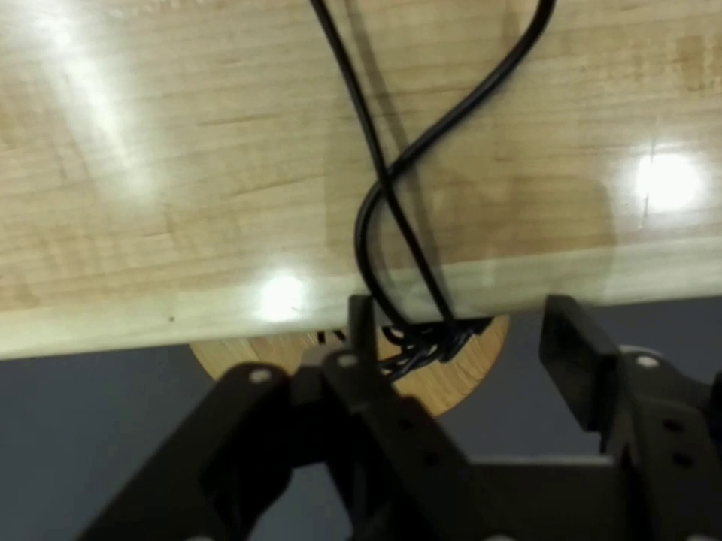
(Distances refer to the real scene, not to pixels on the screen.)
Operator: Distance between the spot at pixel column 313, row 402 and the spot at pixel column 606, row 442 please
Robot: 6.6 cm.
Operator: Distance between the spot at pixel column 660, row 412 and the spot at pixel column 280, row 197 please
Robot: 11.0 cm.
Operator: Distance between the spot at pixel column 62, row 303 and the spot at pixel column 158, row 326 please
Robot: 3.2 cm.
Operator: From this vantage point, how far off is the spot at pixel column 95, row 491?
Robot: 168.9 cm.
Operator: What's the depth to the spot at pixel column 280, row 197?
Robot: 16.1 cm.
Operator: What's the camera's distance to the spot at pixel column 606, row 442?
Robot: 12.2 cm.
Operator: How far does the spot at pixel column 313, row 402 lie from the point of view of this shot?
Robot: 11.6 cm.
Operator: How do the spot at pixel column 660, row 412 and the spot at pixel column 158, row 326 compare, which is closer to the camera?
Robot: The spot at pixel column 660, row 412.
